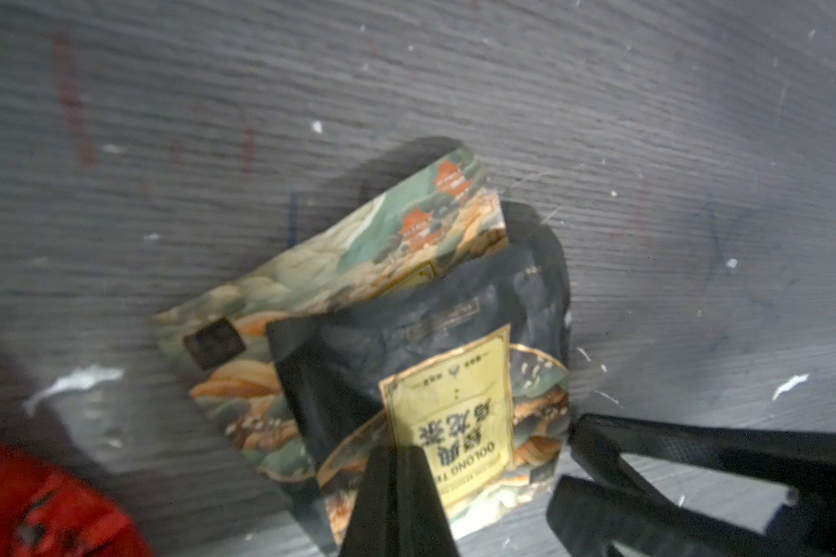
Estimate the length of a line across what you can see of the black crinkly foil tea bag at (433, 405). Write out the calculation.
Actual size ≈ 7.3 cm
Endpoints: (308, 450), (566, 358)
Size in the image = √((566 - 308)² + (450 - 358)²) = 274 px
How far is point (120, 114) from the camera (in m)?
0.06
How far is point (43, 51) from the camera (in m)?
0.06
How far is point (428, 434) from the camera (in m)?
0.09
